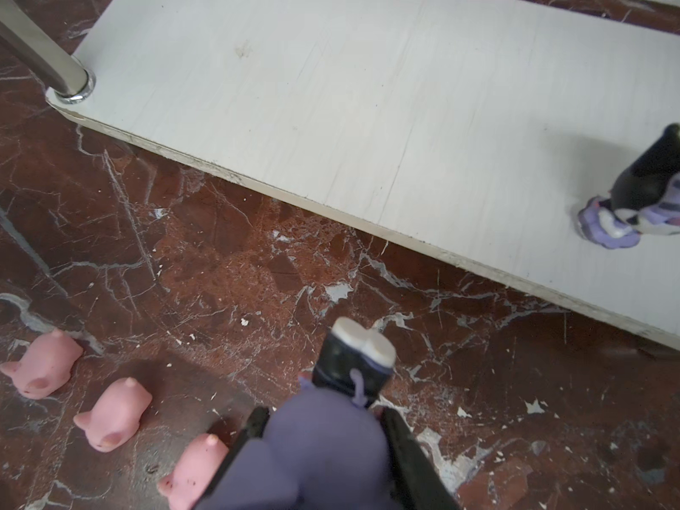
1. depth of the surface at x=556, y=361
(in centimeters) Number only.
22.0
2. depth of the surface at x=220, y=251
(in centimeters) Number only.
24.0
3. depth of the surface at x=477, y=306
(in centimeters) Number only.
23.0
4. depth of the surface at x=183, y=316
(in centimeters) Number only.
22.5
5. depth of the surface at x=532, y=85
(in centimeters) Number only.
20.5
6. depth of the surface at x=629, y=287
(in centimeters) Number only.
16.8
